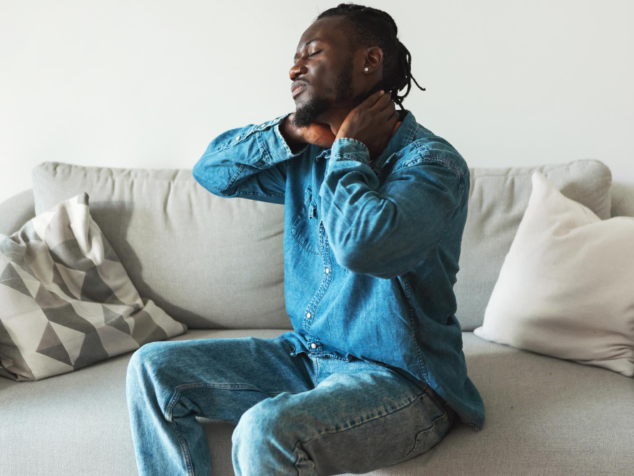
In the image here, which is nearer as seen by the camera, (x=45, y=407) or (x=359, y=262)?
(x=359, y=262)

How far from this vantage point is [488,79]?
1.96 meters

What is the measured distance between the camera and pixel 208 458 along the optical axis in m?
1.19

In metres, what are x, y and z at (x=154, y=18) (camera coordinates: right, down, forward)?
(-0.57, -0.77, 2.10)

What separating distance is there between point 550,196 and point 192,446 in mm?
1125

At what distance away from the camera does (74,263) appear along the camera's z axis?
5.62ft

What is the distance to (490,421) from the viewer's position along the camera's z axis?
1240mm

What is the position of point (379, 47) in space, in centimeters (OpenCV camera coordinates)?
(13, -39, 122)

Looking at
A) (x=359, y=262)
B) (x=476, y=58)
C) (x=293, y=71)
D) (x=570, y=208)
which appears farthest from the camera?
(x=476, y=58)

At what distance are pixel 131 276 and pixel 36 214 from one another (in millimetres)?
404

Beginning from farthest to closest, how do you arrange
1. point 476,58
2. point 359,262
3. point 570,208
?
point 476,58, point 570,208, point 359,262

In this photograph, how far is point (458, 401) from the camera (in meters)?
1.15

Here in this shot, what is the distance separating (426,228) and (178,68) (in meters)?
1.42

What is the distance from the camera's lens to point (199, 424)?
3.89ft

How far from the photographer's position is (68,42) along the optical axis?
7.07 ft

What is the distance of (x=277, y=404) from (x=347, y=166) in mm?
428

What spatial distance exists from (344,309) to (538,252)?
65 centimetres

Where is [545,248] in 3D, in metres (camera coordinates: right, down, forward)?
(0.60, 0.03, 1.55)

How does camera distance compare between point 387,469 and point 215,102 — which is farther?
point 215,102

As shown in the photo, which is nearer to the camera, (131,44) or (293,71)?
(293,71)

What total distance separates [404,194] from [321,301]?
35 cm

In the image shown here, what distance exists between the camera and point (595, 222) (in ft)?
5.16

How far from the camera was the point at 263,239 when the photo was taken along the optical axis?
1810mm
